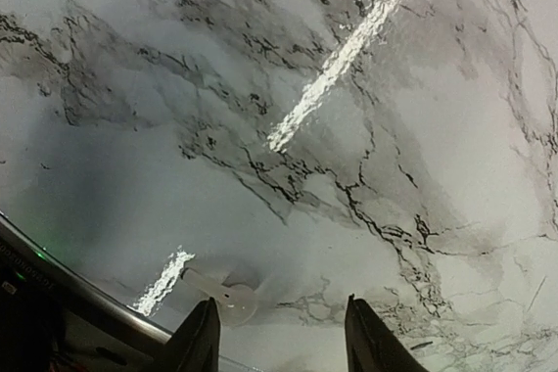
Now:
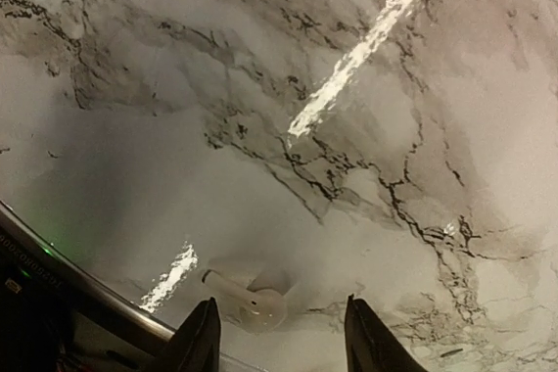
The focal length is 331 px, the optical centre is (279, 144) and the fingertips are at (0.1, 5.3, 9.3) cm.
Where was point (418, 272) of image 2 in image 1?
[379, 268]
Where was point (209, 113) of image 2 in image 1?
[183, 127]
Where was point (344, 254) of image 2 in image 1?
[308, 251]
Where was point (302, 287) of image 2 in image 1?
[272, 283]
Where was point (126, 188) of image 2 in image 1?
[112, 196]
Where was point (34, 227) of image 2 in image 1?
[28, 233]
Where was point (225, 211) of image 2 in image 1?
[200, 215]
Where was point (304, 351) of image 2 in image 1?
[278, 344]
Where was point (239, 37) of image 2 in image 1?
[207, 61]
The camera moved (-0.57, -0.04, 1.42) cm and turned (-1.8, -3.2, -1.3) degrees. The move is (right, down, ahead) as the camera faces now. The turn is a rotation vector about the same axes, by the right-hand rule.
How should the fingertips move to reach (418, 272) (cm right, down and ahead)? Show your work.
In image 1: (379, 268)
Lens distortion: too large to triangulate
Depth by eye ≈ 11.8 cm
Right of the camera ≈ 5.6 cm
Down from the camera ≈ 5.1 cm
From the fingertips = (right, down, depth) − fingertips = (5.6, 5.1, 11.8) − (0.1, 5.3, 9.3) = (5.5, -0.2, 2.5) cm
Between the fingers? no
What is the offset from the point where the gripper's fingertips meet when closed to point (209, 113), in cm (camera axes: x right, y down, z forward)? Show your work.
In image 1: (183, 127)
Lens distortion: small
Corrected for the turn = (183, 127) rotated by (1.8, 3.2, 1.3) degrees = (203, 115)
Shift in x = 203 − 209 = -6 px, too small to triangulate
Depth by eye ≈ 9.8 cm
Right of the camera = (x − centre x) × depth ÷ focal length = (209 − 279) × 9.8 ÷ 331 = -2.1 cm
Down from the camera = (y − centre y) × depth ÷ focal length = (113 − 144) × 9.8 ÷ 331 = -0.9 cm
From the fingertips = (right, down, depth) − fingertips = (-2.1, -0.9, 9.8) − (0.1, 5.3, 9.3) = (-2.2, -6.2, 0.5) cm
Between the fingers? no
